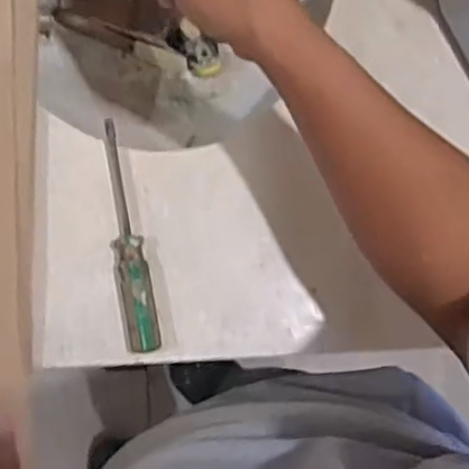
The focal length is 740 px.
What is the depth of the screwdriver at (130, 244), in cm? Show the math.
Opposite edges: (105, 118), (147, 352)
Real size parallel to the image plane ≈ 18.3 cm
Size in pixels = sqrt((147 - 105)^2 + (352 - 118)^2) = 238 px
Distance from the camera = focal length * real size / size in pixels = 740 * 18.3 / 238 = 56.9 cm
